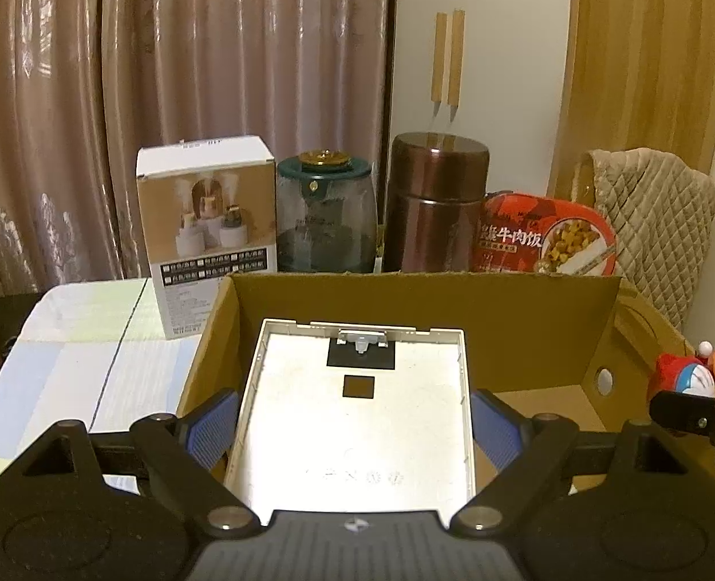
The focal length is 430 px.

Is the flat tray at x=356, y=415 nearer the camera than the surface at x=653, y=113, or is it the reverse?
flat tray at x=356, y=415
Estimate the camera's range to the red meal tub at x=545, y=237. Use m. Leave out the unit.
0.506
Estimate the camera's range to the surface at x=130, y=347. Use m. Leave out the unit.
0.409
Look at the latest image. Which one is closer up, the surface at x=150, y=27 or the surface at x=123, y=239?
surface at x=150, y=27
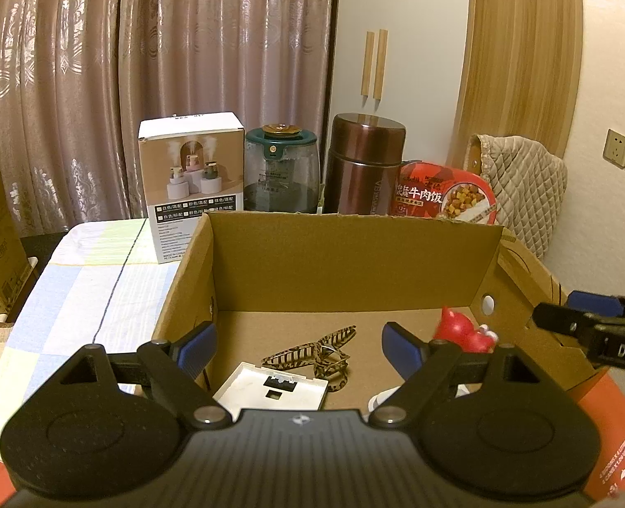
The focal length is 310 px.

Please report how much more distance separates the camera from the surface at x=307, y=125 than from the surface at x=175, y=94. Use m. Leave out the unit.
0.245
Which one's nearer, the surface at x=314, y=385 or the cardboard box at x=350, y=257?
surface at x=314, y=385
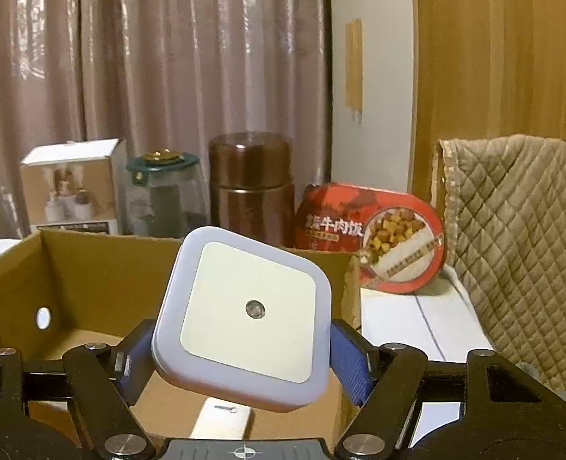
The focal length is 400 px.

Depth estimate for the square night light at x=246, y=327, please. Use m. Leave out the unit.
0.121
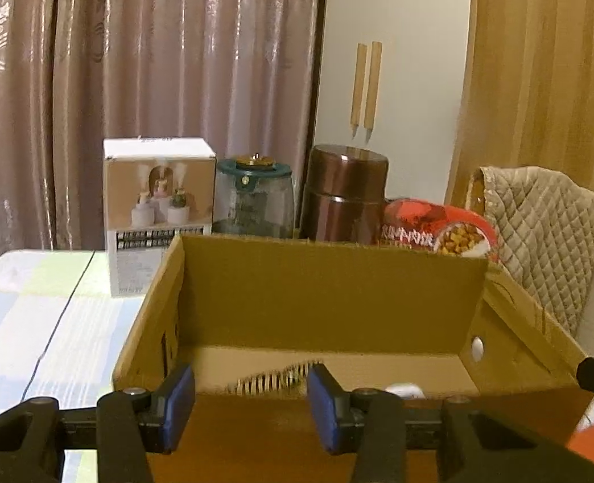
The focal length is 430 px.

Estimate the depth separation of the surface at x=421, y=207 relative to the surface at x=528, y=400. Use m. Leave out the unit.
0.394
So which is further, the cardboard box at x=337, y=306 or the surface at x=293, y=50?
surface at x=293, y=50
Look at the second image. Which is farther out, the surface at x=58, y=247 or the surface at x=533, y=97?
surface at x=533, y=97
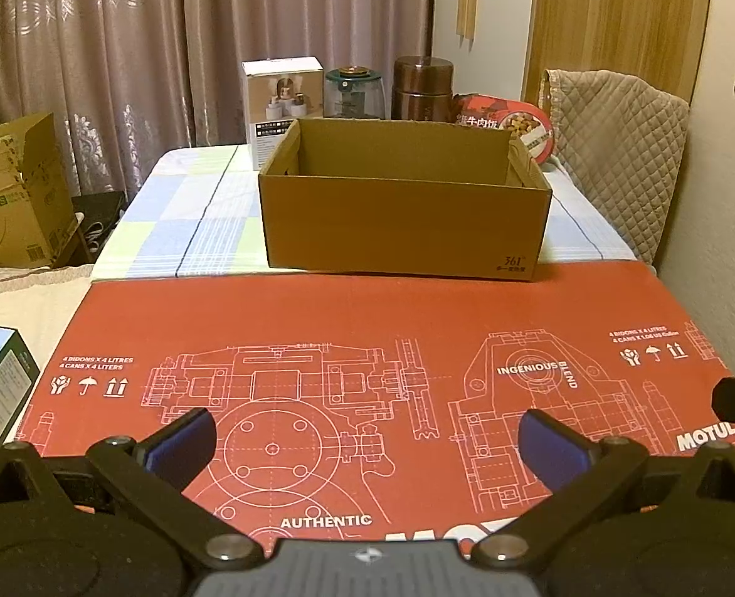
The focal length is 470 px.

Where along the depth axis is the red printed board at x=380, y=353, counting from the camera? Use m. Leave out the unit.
0.473
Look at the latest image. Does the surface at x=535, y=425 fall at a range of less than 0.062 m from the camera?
Nope
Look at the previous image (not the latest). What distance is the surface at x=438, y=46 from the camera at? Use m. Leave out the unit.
0.724
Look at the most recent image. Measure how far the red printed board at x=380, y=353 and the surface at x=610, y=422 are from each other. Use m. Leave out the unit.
0.242
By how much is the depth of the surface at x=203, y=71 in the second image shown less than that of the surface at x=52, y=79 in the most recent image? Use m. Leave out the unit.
0.335
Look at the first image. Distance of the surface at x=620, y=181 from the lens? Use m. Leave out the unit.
0.557
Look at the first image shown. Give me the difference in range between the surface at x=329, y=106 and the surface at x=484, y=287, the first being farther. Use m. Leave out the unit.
0.942
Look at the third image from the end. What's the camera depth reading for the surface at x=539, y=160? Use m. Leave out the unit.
0.550
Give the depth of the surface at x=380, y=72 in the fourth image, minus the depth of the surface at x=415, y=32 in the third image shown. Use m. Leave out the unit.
0.422
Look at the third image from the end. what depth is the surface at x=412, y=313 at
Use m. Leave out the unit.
0.475
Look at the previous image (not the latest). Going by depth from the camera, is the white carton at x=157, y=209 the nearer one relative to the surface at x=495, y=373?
Nope
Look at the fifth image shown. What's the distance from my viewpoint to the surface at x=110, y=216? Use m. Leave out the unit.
1.568
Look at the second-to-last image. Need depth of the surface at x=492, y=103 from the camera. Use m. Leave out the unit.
0.683
